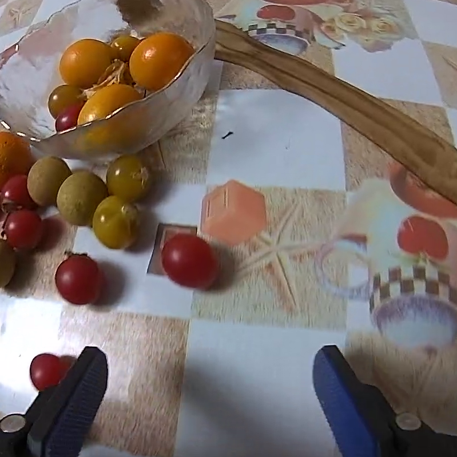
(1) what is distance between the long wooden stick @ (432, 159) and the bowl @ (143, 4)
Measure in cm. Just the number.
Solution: 19.5
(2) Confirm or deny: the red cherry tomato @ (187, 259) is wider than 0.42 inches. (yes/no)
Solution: yes
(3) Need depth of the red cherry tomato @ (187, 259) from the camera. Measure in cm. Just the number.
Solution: 13.8
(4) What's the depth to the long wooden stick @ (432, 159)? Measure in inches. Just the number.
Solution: 5.5
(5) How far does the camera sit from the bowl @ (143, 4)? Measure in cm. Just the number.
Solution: 18.1
